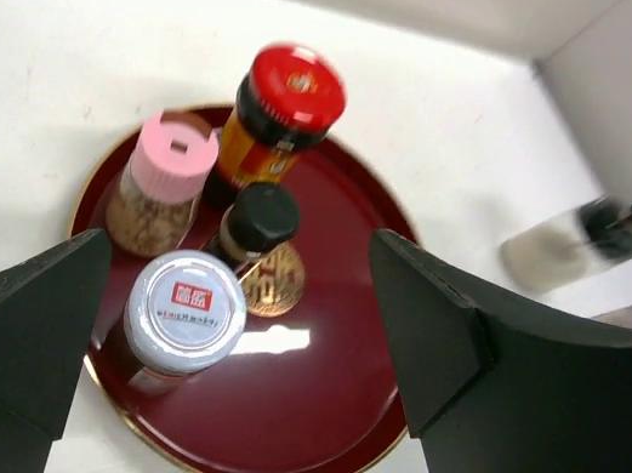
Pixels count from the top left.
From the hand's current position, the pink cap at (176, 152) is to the left.
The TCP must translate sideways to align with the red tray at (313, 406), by 5 centimeters to the right.
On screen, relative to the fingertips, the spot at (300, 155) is higher.
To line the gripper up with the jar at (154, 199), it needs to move 5 centimeters to the left.
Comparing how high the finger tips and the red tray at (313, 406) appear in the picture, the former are higher.
